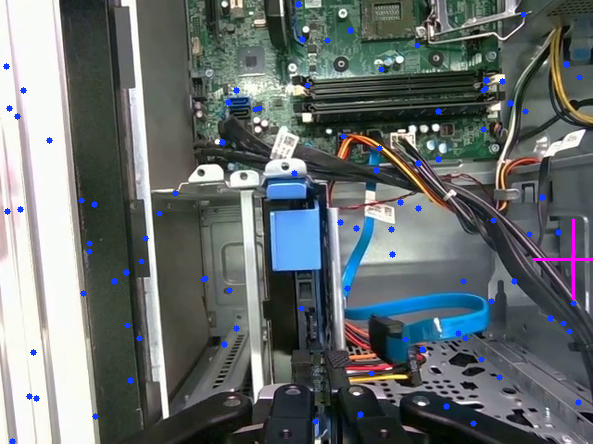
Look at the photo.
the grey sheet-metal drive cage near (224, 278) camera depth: 31.5 centimeters.
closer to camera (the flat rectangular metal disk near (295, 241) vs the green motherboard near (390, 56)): The flat rectangular metal disk.
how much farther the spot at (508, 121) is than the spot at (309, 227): 13.5 centimeters.
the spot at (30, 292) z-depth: 32.8 centimeters.
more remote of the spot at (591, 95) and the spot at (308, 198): The spot at (591, 95).
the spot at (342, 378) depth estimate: 13.1 centimeters.
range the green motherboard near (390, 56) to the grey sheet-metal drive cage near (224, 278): 22.7 centimeters.
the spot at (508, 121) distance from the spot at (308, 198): 22.1 centimeters.
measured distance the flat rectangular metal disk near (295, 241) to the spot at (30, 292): 29.8 centimeters.
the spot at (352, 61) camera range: 29.1 centimeters.
